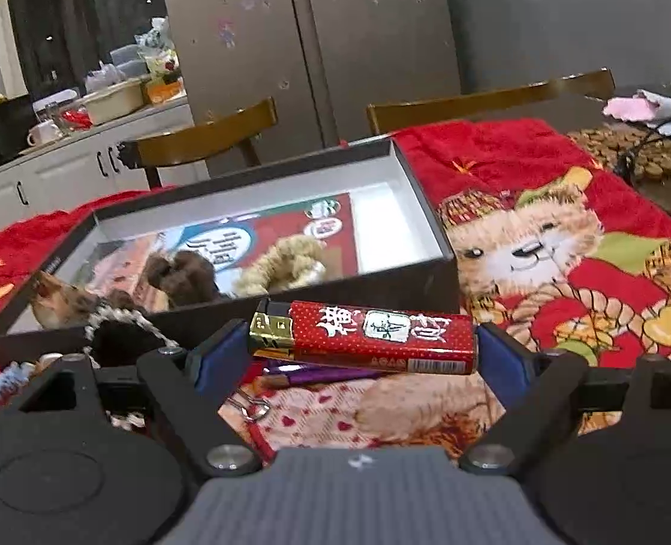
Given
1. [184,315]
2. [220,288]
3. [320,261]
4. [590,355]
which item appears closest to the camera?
[590,355]

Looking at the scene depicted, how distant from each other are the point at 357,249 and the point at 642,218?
0.20 meters

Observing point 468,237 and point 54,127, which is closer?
point 468,237

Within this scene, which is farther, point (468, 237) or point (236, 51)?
point (236, 51)

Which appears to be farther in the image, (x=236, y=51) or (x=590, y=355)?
(x=236, y=51)

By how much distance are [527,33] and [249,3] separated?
0.85 m

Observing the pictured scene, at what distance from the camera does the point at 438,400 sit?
7.40 inches

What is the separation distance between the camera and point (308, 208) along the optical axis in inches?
14.92

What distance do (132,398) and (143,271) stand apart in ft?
0.95

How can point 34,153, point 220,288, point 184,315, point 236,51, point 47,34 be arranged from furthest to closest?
point 47,34 → point 34,153 → point 236,51 → point 220,288 → point 184,315

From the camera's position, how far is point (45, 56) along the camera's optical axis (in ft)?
5.88

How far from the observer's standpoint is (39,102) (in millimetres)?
1764

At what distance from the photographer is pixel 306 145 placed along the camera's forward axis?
143.4 centimetres

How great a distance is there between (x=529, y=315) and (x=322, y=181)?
242 millimetres

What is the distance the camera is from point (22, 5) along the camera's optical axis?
1624 millimetres

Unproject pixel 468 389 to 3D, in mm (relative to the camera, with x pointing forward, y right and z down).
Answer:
(189, 58, 53)

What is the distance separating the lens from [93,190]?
1700 mm

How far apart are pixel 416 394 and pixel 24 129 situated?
224.8cm

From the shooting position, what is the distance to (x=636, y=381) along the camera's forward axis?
72mm

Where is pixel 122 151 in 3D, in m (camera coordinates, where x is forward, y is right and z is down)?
(1.087, -0.584, -0.313)

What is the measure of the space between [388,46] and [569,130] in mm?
1020

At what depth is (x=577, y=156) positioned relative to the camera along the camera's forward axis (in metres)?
0.35

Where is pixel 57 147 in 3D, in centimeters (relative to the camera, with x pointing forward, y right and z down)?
(158.6, -119.4, -49.3)
